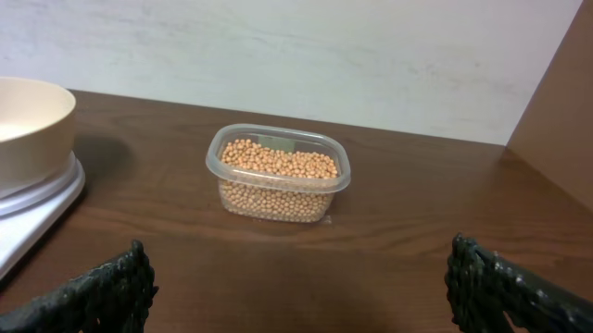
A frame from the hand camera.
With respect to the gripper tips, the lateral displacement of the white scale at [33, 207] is 24.5 centimeters left.
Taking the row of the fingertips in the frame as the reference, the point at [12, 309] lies below it.
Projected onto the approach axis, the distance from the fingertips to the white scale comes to 16.3 centimeters.
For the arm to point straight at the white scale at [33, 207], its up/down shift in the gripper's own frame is 8.1 centimeters down.
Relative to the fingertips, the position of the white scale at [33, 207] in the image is higher.
